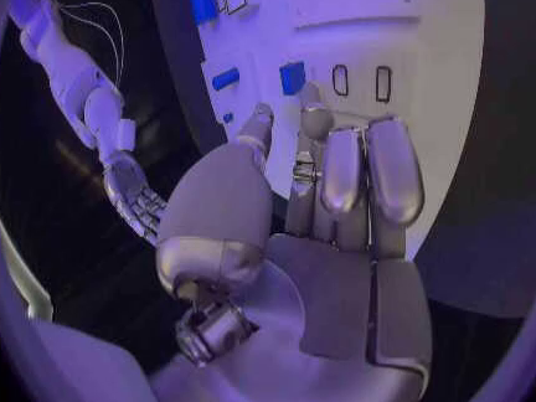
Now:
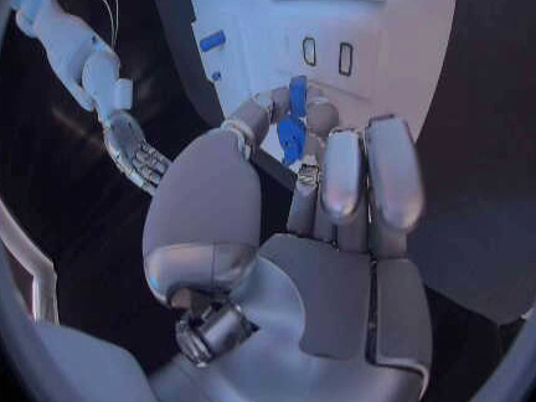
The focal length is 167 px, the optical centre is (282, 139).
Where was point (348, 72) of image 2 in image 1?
[386, 98]
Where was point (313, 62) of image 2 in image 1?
[345, 92]
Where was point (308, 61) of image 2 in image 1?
[339, 91]
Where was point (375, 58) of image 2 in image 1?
[413, 79]
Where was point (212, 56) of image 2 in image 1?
[224, 95]
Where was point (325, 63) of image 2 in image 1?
[359, 92]
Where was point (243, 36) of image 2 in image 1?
[260, 72]
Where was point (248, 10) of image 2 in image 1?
[266, 43]
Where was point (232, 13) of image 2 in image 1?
[247, 47]
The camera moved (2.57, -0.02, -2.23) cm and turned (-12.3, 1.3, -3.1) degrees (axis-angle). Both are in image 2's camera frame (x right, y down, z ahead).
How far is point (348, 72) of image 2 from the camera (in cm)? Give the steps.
In image 1: (386, 98)
Lens distortion: too large to triangulate
Depth by eye ≈ 13.6 cm
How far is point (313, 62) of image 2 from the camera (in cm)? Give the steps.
In image 1: (345, 92)
Lens distortion: too large to triangulate
Depth by eye ≈ 15.5 cm
